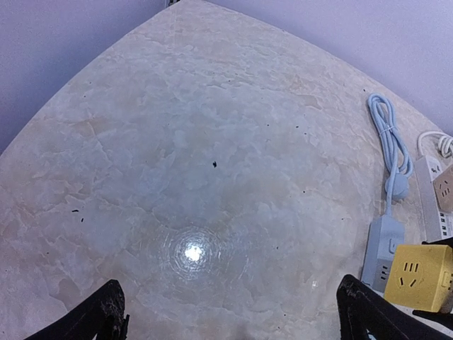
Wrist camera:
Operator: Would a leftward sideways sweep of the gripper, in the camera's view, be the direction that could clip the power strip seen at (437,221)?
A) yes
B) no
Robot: B) no
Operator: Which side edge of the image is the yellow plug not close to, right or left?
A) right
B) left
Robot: B) left
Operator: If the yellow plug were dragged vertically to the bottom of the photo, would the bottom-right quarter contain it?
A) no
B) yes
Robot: B) yes
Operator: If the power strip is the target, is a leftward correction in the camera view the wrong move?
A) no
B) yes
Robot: B) yes
